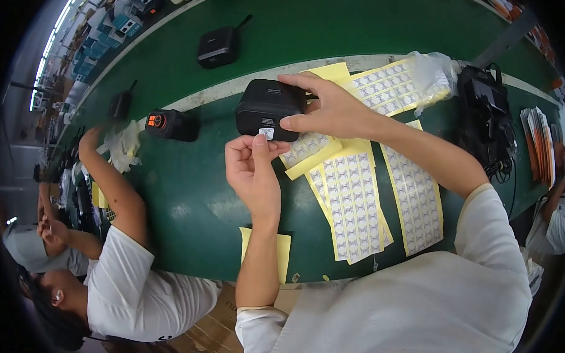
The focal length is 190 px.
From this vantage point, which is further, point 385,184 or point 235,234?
point 235,234

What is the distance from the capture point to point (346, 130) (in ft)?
0.672

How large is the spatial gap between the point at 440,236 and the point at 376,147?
0.230 m

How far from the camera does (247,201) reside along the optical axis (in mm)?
244

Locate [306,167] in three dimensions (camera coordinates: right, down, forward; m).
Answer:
(0.037, -0.014, 0.291)

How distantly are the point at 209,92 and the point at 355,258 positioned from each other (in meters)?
0.453

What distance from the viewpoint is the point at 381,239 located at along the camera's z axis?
302 mm

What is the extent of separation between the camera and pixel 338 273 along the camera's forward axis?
0.322 metres

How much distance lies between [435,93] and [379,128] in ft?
0.685

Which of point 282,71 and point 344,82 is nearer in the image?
point 344,82

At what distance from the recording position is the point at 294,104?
0.231 m

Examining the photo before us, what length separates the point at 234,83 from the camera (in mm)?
358

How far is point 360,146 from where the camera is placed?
0.311m

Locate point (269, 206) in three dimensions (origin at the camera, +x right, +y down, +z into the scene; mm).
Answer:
(-16, 39, 245)

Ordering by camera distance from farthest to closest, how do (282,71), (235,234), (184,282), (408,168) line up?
(184,282)
(235,234)
(282,71)
(408,168)

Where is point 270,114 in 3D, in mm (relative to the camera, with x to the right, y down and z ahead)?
(-14, -75, 222)

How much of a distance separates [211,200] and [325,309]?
12.03 inches

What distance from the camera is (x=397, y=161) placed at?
295 millimetres

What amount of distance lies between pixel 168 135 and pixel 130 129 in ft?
0.827

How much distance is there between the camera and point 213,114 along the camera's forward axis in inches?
14.67

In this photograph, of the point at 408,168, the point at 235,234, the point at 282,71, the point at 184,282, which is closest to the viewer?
the point at 408,168

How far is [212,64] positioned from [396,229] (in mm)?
507
